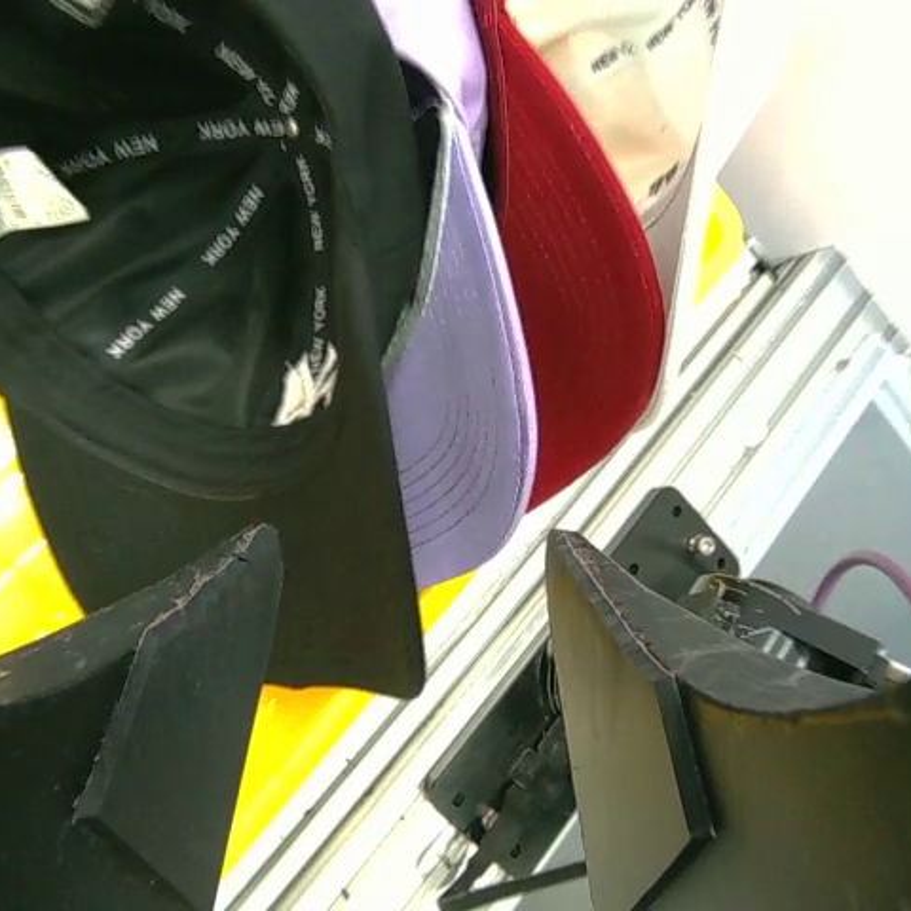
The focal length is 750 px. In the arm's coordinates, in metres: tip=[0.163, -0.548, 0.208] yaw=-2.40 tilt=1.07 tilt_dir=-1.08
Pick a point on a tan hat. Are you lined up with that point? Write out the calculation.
Tan hat: at (631, 61)
Going straight down, the gripper lands at: (291, 550)
Error right in the picture ≈ 0.131 m
Error up in the picture ≈ 0.202 m
Picture right, in the arm's axes = (cos(yaw), sin(yaw)) = (cos(-2.40), sin(-2.40)) = (-0.737, -0.675)
Picture up, in the arm's axes = (-sin(yaw), cos(yaw)) = (0.675, -0.737)
Move = error right × picture right + error up × picture up = 0.131 × (-0.737, -0.675) + 0.202 × (0.675, -0.737) = (0.040, -0.237) m
New position = tip + move = (0.163, -0.548) + (0.040, -0.237) = (0.203, -0.785) m
Length of the move = √(0.040² + (-0.237)²) = 0.240 m
Lined up (within 0.02 m)? 0.240 ≥ 0.02, so no
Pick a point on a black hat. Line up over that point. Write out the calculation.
Black hat: at (145, 207)
Going straight down, the gripper lands at: (291, 550)
Error right in the picture ≈ -0.051 m
Error up in the picture ≈ 0.129 m
Picture right, in the arm's axes = (cos(yaw), sin(yaw)) = (cos(-2.40), sin(-2.40)) = (-0.737, -0.675)
Picture up, in the arm's axes = (-sin(yaw), cos(yaw)) = (0.675, -0.737)
Move = error right × picture right + error up × picture up = -0.051 × (-0.737, -0.675) + 0.129 × (0.675, -0.737) = (0.125, -0.061) m
New position = tip + move = (0.163, -0.548) + (0.125, -0.061) = (0.288, -0.609) m
Length of the move = √(0.125² + (-0.061)²) = 0.139 m
Already lined up (within 0.02 m)? 0.139 ≥ 0.02, so no
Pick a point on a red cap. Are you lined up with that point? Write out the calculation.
Red cap: at (585, 276)
Going straight down, the gripper lands at: (291, 550)
Error right in the picture ≈ 0.075 m
Error up in the picture ≈ 0.085 m
Picture right, in the arm's axes = (cos(yaw), sin(yaw)) = (cos(-2.40), sin(-2.40)) = (-0.737, -0.675)
Picture up, in the arm's axes = (-sin(yaw), cos(yaw)) = (0.675, -0.737)
Move = error right × picture right + error up × picture up = 0.075 × (-0.737, -0.675) + 0.085 × (0.675, -0.737) = (0.002, -0.113) m
New position = tip + move = (0.163, -0.548) + (0.002, -0.113) = (0.165, -0.661) m
Length of the move = √(0.002² + (-0.113)²) = 0.113 m
Lined up (within 0.02 m)? 0.113 ≥ 0.02, so no
